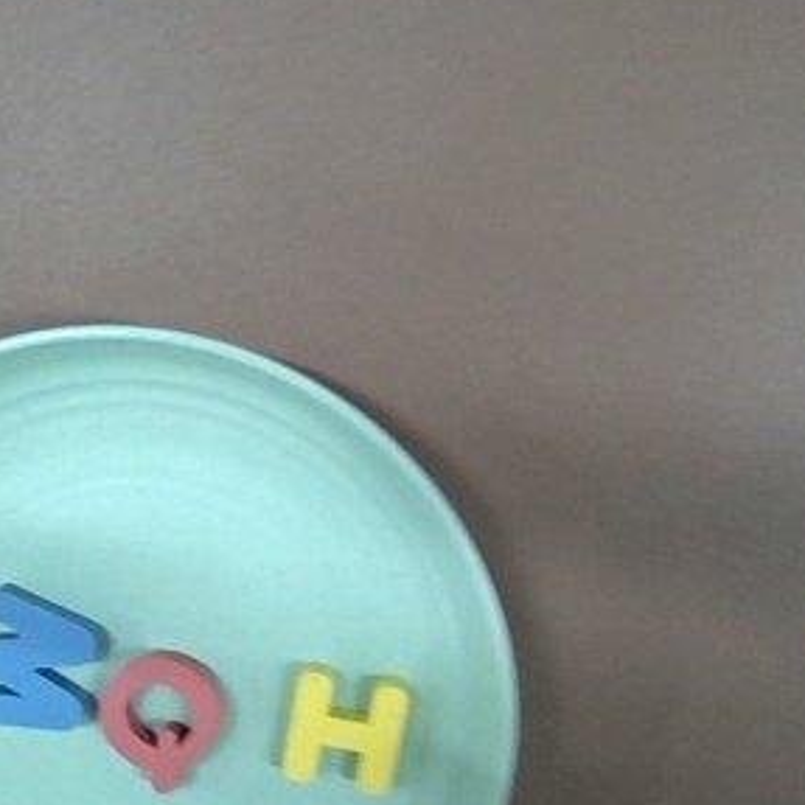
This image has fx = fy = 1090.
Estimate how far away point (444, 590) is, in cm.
28.0
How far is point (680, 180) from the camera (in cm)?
26.8
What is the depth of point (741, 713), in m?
0.30
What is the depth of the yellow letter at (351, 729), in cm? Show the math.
True size ≈ 3.0 cm
Opposite edges: (292, 720), (402, 738)
Size in pixels = √((402 - 292)² + (738 - 720)²) = 111 px
Distance = focal length × true size / size in pixels = 1090 × 3.0 / 111 = 29.5 cm
